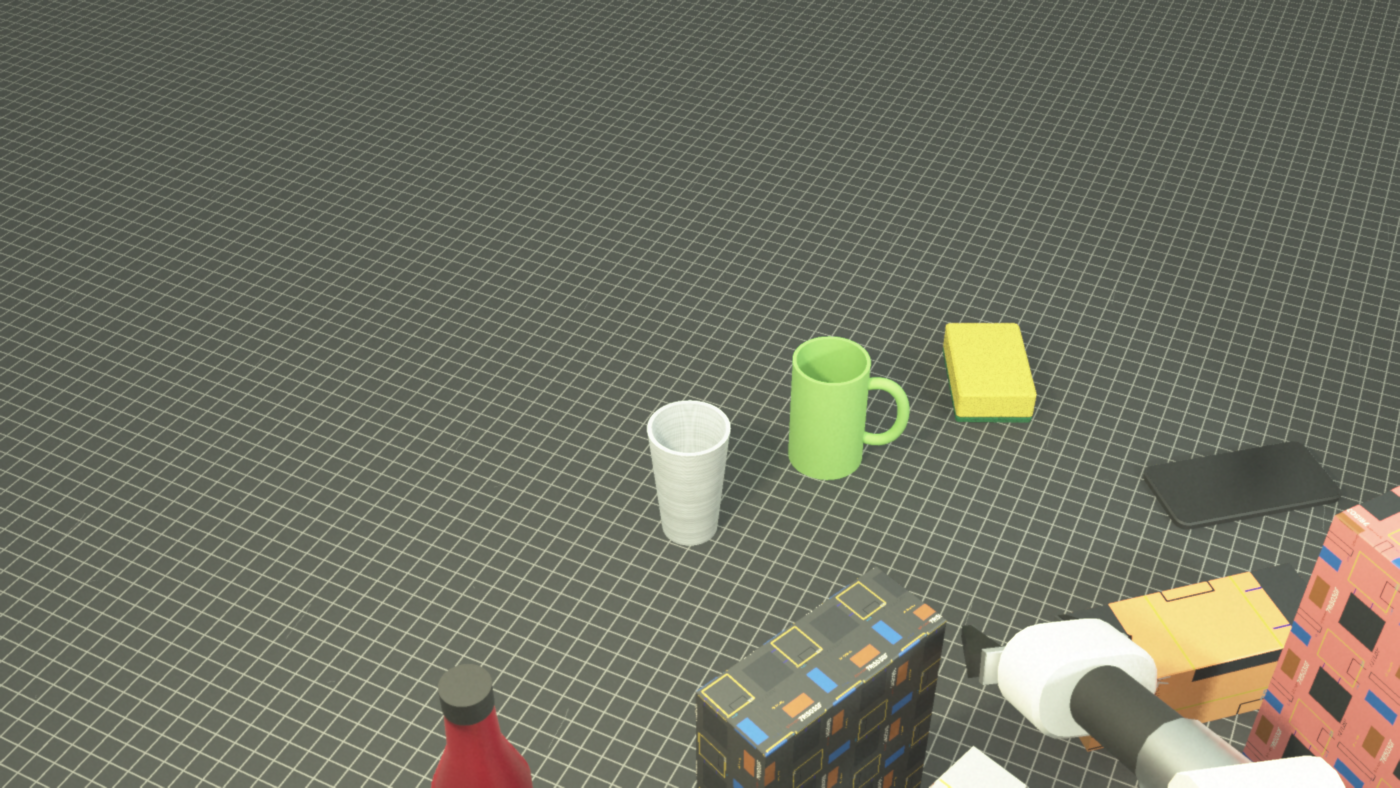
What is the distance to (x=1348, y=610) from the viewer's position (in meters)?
0.858

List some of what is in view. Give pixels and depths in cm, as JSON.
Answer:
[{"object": "sponge", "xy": [988, 373], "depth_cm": 133.7}, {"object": "phone", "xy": [1240, 485], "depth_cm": 126.1}]

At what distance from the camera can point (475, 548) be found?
1219 millimetres

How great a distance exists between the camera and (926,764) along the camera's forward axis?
105.4cm

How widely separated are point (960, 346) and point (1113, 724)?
1.986ft

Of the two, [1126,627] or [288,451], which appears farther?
[288,451]

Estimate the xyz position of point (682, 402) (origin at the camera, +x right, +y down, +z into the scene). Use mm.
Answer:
(-14, 7, 1190)

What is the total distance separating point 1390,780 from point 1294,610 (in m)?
0.214

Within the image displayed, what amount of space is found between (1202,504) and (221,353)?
91.4cm

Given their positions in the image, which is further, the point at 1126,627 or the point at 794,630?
the point at 1126,627

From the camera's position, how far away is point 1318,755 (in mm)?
921

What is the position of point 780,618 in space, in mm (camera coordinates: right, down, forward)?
(64, 177, 1159)

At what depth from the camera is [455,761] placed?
2.773 feet

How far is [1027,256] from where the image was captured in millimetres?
1537

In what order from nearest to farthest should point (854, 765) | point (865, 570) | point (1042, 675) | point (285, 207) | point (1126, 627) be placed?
point (1042, 675) < point (854, 765) < point (1126, 627) < point (865, 570) < point (285, 207)

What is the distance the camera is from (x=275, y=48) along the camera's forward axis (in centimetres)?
189.8

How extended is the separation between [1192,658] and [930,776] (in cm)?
20.3

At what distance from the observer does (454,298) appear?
4.868 feet
